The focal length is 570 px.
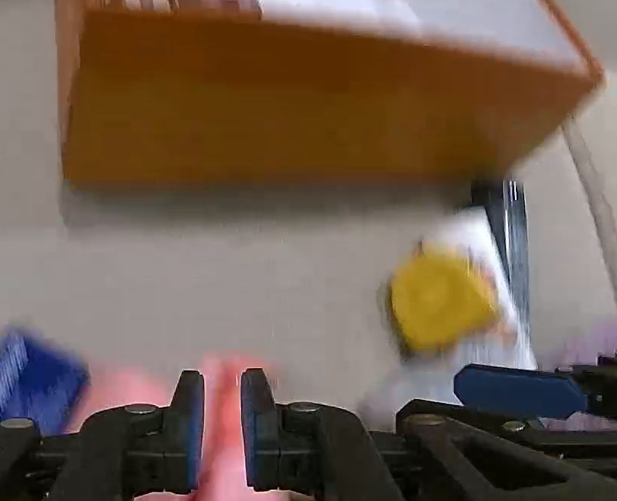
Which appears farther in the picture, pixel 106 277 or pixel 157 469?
pixel 106 277

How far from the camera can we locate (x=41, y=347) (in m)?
0.211

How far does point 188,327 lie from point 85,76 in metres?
0.122

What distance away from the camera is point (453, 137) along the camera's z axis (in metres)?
0.314

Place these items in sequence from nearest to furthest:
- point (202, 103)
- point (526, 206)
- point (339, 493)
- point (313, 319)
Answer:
point (339, 493) < point (202, 103) < point (313, 319) < point (526, 206)

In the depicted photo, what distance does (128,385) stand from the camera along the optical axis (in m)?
0.201

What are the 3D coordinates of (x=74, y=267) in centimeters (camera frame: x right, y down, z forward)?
(-10.5, 0.8, 24.2)

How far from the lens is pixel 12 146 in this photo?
0.250 m

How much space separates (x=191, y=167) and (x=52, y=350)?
11.2 centimetres

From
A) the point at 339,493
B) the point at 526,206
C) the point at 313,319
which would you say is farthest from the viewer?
the point at 526,206

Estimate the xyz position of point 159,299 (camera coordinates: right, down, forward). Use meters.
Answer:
(-0.069, 0.023, 0.255)

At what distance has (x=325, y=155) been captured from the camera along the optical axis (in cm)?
29.7

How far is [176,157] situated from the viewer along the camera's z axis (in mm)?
263

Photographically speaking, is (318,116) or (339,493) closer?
(339,493)

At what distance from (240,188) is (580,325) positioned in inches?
10.06

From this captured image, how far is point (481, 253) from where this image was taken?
304mm

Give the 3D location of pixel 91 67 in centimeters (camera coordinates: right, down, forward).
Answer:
(-8.0, -7.0, 19.4)

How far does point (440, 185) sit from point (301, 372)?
6.32 inches

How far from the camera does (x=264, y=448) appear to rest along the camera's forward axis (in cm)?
9.6

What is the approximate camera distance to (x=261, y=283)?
281 millimetres

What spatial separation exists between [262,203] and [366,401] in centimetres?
11.6

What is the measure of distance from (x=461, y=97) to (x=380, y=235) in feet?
0.300

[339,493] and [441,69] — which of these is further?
[441,69]
